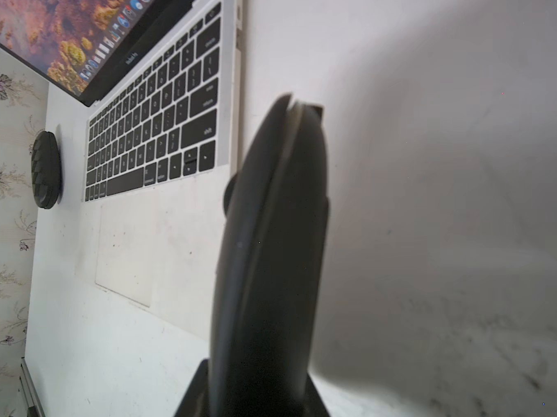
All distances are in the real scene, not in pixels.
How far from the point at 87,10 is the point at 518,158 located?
302mm

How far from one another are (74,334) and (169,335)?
258mm

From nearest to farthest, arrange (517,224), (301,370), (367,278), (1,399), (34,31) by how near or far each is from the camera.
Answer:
(301,370), (517,224), (367,278), (34,31), (1,399)

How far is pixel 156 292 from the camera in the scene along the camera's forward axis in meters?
0.203

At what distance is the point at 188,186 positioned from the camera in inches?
7.29

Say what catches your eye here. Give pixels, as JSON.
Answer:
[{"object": "black oval mouse", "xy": [270, 249]}]

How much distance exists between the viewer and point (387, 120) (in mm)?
111

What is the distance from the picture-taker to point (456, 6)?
101 millimetres

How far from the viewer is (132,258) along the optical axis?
0.767 ft

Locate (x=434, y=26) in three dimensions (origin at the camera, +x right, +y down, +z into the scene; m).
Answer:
(0.053, -0.059, 0.104)

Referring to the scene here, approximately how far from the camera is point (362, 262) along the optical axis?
0.364 feet

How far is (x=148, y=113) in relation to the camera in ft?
0.769

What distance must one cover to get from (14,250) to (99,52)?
0.640 m

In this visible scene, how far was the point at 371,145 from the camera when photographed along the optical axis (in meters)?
0.113

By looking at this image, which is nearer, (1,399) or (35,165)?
(35,165)

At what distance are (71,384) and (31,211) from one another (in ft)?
1.717

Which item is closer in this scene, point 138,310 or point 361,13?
point 361,13

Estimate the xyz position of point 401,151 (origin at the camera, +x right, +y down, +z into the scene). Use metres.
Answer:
(0.044, -0.019, 0.107)
